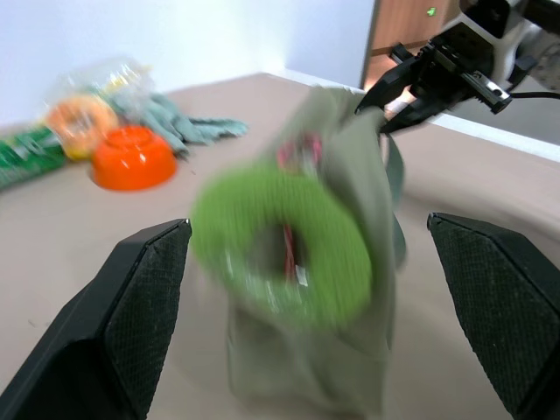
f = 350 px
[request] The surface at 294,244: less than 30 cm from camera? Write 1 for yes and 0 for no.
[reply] 1
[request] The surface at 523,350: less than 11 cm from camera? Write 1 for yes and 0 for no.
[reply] 1
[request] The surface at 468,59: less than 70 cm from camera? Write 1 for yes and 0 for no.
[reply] 1
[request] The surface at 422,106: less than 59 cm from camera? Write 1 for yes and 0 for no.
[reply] 1
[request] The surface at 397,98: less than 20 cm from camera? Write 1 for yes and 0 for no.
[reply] 0
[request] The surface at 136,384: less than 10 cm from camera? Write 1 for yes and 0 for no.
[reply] 1
